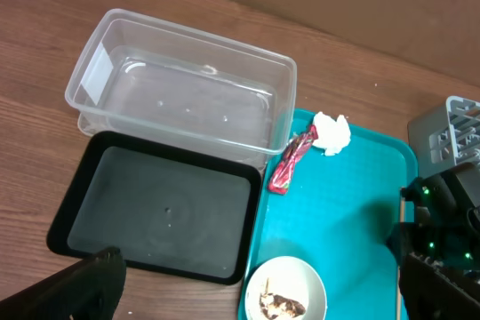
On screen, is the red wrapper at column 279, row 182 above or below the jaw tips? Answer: The red wrapper at column 279, row 182 appears above the jaw tips in the shot.
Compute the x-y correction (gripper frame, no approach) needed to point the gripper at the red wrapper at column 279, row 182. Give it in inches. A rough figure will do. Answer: Aligning the claw with the red wrapper at column 279, row 182 in the gripper's frame takes 1 in right and 7 in down.
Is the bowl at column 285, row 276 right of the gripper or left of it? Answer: To line up with the bowl at column 285, row 276, the gripper must shift right.
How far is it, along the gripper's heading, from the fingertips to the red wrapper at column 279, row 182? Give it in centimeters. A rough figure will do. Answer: The approach depth from the fingertips to the red wrapper at column 279, row 182 is about 36 cm.
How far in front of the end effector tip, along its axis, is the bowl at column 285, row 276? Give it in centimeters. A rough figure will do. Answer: The forward distance from the fingertips along the gripper's axis to the bowl at column 285, row 276 is 25 cm.
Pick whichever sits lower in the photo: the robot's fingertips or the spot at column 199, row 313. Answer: In the photo, the spot at column 199, row 313 appears lower than the robot's fingertips.
